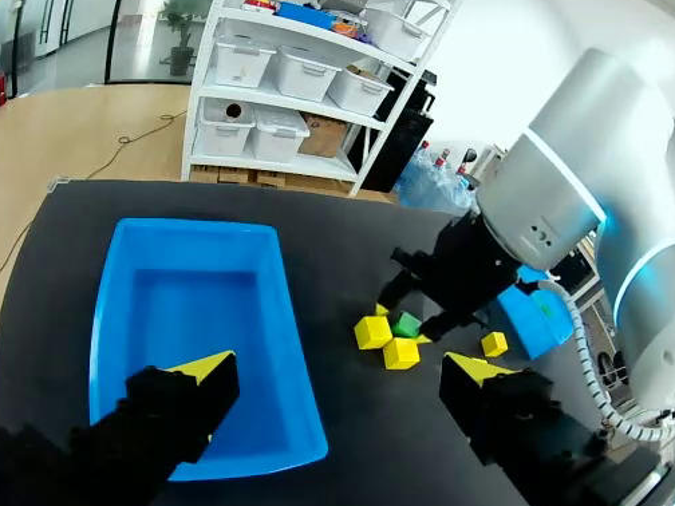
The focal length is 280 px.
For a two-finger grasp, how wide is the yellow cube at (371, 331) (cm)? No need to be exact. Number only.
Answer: 4
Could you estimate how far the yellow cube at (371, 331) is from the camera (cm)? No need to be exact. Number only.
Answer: 31
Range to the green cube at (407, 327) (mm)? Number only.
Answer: 339
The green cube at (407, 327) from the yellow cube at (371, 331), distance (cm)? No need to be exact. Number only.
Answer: 6
